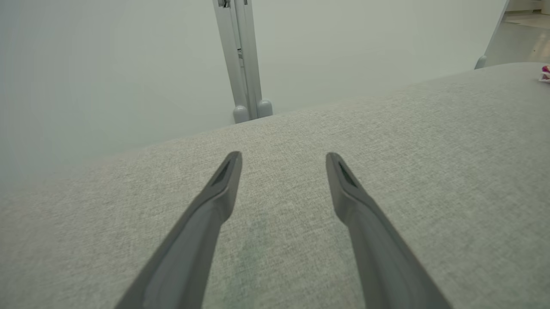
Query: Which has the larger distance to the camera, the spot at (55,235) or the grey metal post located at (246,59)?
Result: The grey metal post located at (246,59).
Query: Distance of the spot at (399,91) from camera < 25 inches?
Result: Yes.
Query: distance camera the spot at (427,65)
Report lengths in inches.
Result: 28 inches.
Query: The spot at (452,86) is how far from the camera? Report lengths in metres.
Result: 0.28 metres.
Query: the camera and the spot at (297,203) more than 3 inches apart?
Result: Yes.
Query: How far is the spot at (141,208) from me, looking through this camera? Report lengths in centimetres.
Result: 14 centimetres.
